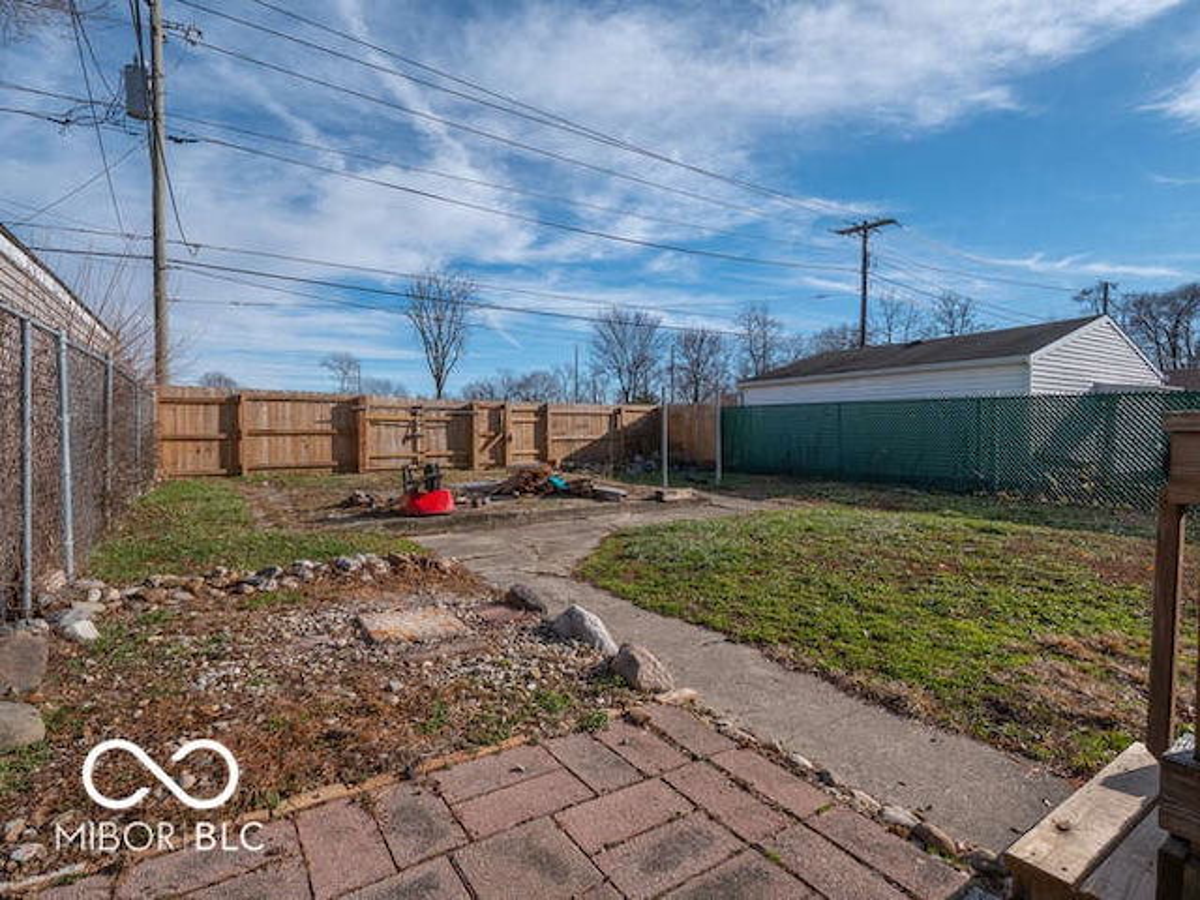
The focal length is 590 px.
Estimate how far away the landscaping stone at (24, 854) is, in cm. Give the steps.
Edges: (8, 855), (45, 850)
True size ≈ 9.3 cm
Size in the image = √((45 - 8)² + (855 - 850)²) = 37 px
Distance = focal length · true size / size in the image = 590 · 9.3 / 37 = 148.3 cm
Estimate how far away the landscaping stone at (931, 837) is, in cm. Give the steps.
Edges: (912, 827), (957, 855)
True size ≈ 14.4 cm
Size in the image = √((957 - 912)² + (855 - 827)²) = 53 px
Distance = focal length · true size / size in the image = 590 · 14.4 / 53 = 160.3 cm
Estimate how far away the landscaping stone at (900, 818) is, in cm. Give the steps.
Edges: (880, 810), (918, 823)
True size ≈ 11.8 cm
Size in the image = √((918 - 880)² + (823 - 810)²) = 40 px
Distance = focal length · true size / size in the image = 590 · 11.8 / 40 = 174.1 cm
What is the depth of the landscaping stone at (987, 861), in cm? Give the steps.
Edges: (962, 857), (1006, 868)
True size ≈ 11.9 cm
Size in the image = √((1006 - 962)² + (868 - 857)²) = 45 px
Distance = focal length · true size / size in the image = 590 · 11.9 / 45 = 156.0 cm
